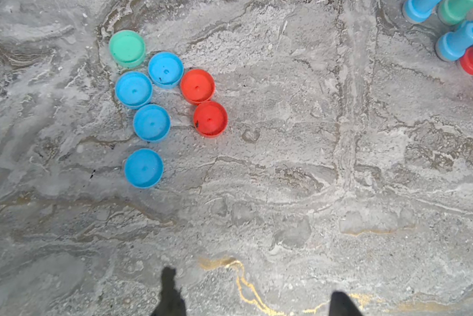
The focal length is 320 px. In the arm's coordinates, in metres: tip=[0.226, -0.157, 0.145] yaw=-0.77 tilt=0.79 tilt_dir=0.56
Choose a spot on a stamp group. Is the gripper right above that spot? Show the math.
Stamp group: pixel (458, 4)
Where the gripper would land: (212, 266)
Offset right in the picture ≈ 0.225 m
Offset up in the picture ≈ 0.219 m
Picture right, in the arm's axes = (cos(yaw), sin(yaw)) = (cos(-0.77), sin(-0.77)) = (0.718, -0.696)
Picture up, in the arm's axes = (-sin(yaw), cos(yaw)) = (0.696, 0.718)
Move = offset right × picture right + offset up × picture up = 0.225 × (0.718, -0.696) + 0.219 × (0.696, 0.718) = (0.314, 0.001) m
Goal = tip + move = (0.226, -0.157) + (0.314, 0.001) = (0.540, -0.156) m
Distance to move = √(0.314² + 0.001²) = 0.314 m
Lined up (within 0.02 m)? 0.314 ≥ 0.02, so no
